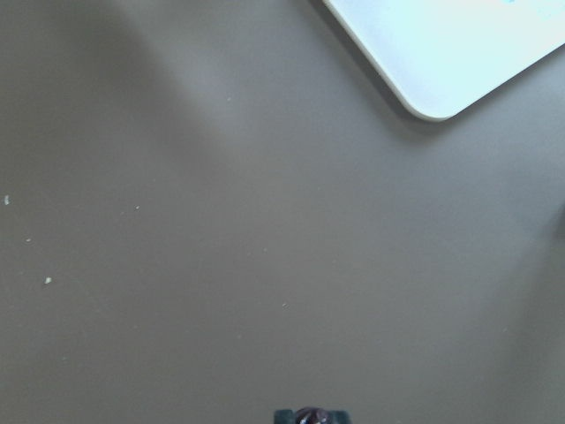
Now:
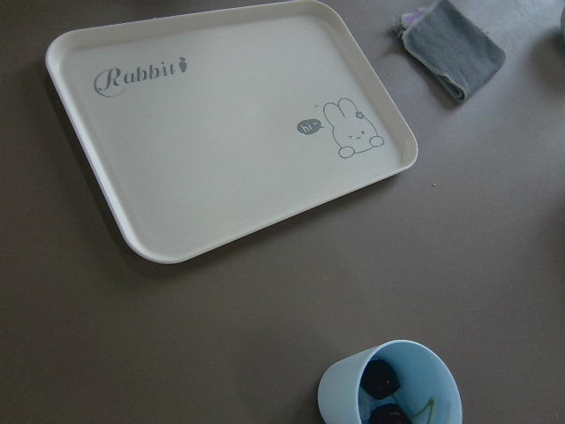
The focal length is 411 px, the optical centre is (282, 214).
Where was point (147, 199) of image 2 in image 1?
[405, 74]
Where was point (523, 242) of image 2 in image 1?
out of view
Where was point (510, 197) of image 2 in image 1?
out of view
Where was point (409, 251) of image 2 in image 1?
out of view
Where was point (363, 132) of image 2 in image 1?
out of view
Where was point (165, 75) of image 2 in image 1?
out of view
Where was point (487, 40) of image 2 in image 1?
out of view
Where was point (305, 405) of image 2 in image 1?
out of view
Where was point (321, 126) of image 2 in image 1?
out of view
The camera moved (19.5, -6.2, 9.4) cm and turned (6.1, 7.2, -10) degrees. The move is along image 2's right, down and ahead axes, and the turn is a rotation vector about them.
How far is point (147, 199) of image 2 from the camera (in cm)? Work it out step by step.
Same point in image 1: (405, 74)
Lens distortion: small
Without the rotation = (405, 74) rotated by (-6.1, -7.2, 10) degrees = (365, 142)
Disparity in x = 365 − 147 = 218 px
Pixels from centre = 365 − 282 = 83 px
Depth = (focal length × move right − pixels from centre × move ahead) ÷ disparity = (411 × 19.5 − 83 × 9.4) ÷ 218 = (8014.5 − 780.2) ÷ 218 = 7234.3 ÷ 218 = 33.2 cm
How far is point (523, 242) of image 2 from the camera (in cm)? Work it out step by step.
Same point in image 1: out of view, so can't triangulate
Depth ≈ 45.1 cm
